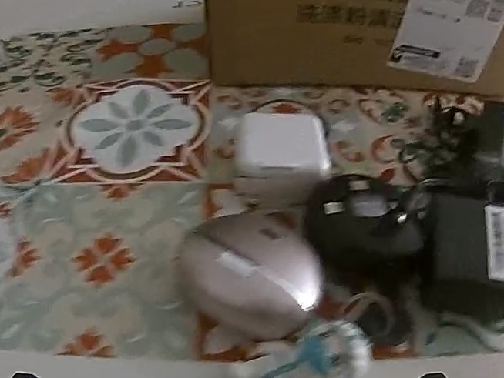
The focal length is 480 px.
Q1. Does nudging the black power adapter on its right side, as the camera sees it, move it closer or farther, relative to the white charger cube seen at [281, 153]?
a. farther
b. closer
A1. b

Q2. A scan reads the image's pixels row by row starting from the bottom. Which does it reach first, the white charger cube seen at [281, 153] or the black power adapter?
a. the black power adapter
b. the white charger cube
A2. a

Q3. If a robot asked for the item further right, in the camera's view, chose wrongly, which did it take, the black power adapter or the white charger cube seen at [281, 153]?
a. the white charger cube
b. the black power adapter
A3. a

